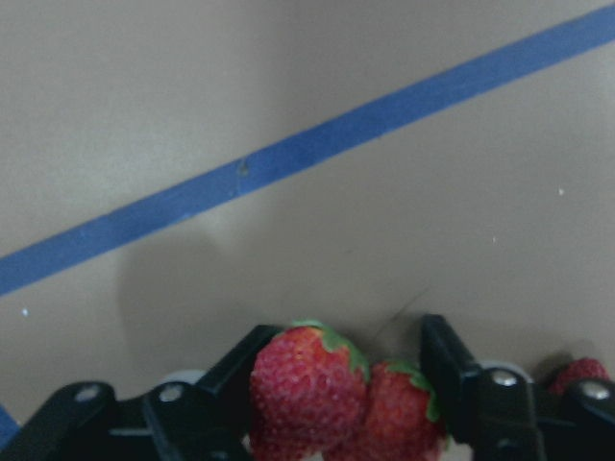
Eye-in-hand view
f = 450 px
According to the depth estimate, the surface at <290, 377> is 11.4 cm from the camera.
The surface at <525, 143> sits 13.4 cm from the camera.
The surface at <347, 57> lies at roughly 11.7 cm from the camera.
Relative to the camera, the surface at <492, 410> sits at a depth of 9.2 cm.
